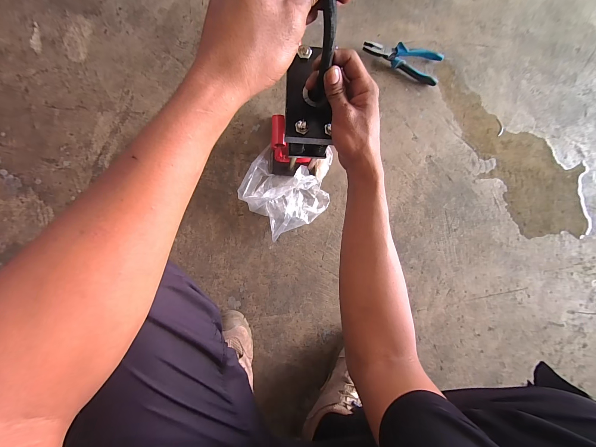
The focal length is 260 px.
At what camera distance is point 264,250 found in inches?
23.04

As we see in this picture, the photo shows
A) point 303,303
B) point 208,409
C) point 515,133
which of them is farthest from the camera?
point 515,133

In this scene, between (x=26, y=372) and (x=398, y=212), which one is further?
(x=398, y=212)

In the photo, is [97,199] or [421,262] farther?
[421,262]

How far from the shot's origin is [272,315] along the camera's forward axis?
0.58 meters

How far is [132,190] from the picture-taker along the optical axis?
0.17 metres

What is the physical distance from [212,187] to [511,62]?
2.667 feet

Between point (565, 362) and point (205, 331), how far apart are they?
0.91 meters

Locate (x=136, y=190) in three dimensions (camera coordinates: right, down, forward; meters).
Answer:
(-0.105, -0.021, 0.167)

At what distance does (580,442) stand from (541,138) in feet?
2.35

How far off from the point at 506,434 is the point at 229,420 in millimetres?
270

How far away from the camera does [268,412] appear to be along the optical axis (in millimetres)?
563

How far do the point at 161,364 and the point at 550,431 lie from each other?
0.34 meters

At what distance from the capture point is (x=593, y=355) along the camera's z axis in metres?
0.65

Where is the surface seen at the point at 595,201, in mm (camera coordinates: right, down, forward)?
(769, -57, 666)

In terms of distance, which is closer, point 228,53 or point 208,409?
point 228,53

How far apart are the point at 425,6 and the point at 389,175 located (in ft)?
1.43

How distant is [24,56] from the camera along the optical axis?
1.792 feet

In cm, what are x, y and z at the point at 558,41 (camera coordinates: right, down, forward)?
(67.8, -47.5, 67.1)

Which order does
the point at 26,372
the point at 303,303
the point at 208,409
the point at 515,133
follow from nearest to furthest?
the point at 26,372, the point at 208,409, the point at 303,303, the point at 515,133

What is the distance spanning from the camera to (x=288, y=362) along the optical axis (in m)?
0.58

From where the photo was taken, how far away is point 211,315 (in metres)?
0.28

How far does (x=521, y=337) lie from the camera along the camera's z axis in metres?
0.64
